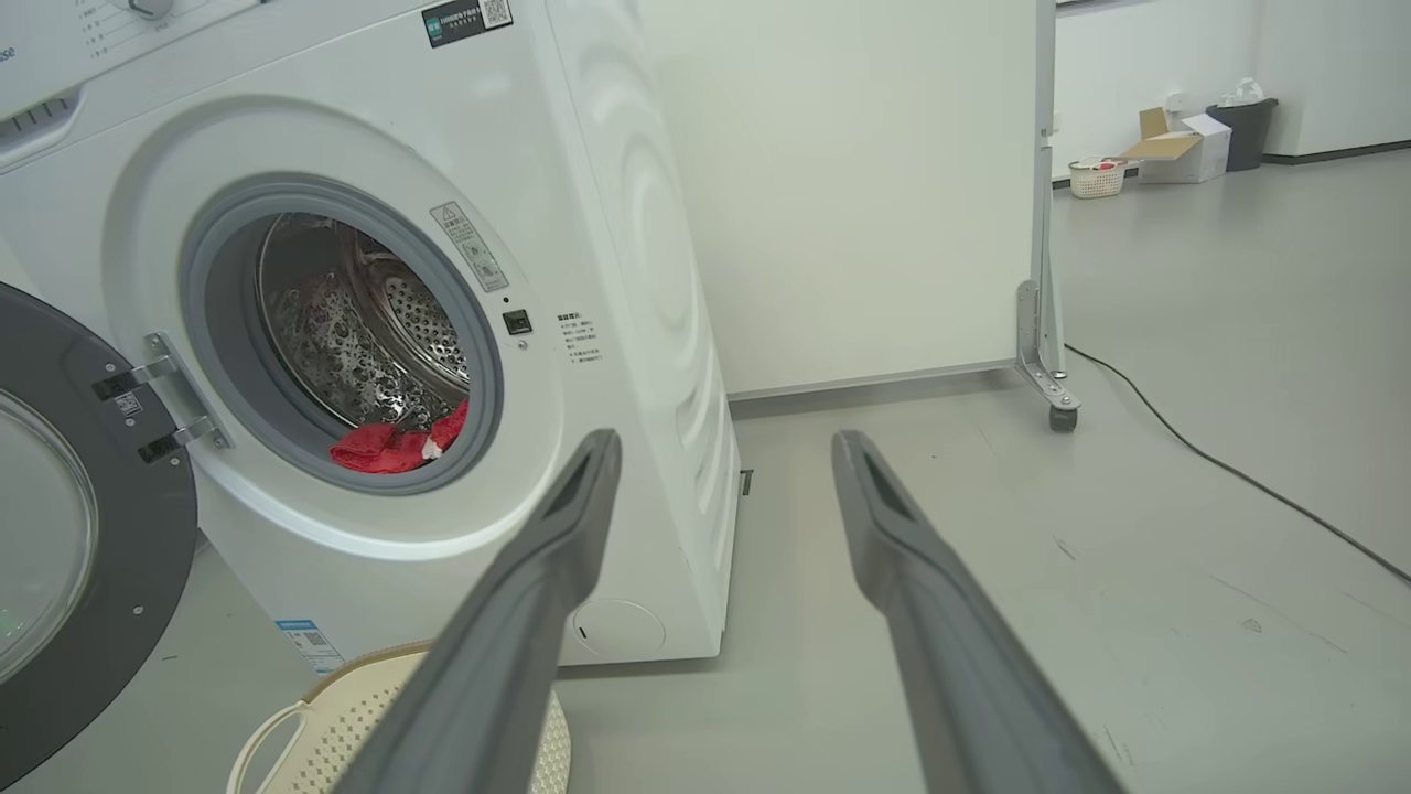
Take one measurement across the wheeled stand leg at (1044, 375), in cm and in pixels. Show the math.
True size: about 24.7 cm
Edges: (1017, 298), (1064, 431)
Size in pixels = sqrt((1064 - 1017)^2 + (431 - 298)^2) = 141 px
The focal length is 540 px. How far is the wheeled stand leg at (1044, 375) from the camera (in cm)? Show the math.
Distance = focal length * true size / size in pixels = 540 * 24.7 / 141 = 94.6 cm
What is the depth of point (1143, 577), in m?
0.62
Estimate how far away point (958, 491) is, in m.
0.83
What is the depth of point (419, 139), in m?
0.40
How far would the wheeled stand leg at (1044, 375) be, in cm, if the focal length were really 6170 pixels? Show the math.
Distance = focal length * true size / size in pixels = 6170 * 24.7 / 141 = 1080.8 cm
